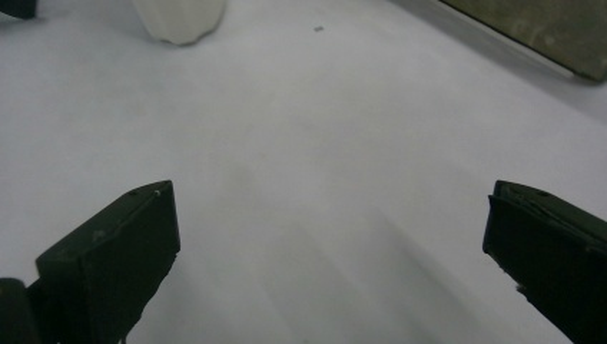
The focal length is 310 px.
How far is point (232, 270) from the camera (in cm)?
12.5
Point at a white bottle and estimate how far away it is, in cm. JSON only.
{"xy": [178, 20], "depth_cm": 17.9}
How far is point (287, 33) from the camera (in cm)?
19.5
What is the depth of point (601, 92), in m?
0.160
